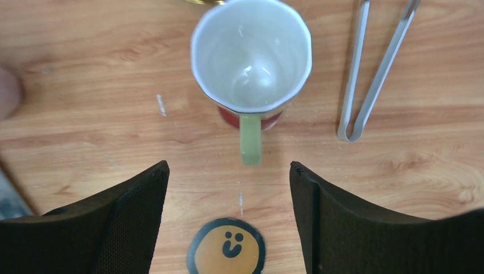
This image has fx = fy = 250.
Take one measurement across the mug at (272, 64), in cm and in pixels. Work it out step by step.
Real size ≈ 7.6 cm
Opposite edges: (212, 99), (311, 43)
Apparent size = √((311 − 212)² + (99 − 43)²) = 114 px
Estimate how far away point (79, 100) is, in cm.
29.8
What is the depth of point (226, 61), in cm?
18.5
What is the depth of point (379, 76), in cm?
26.7
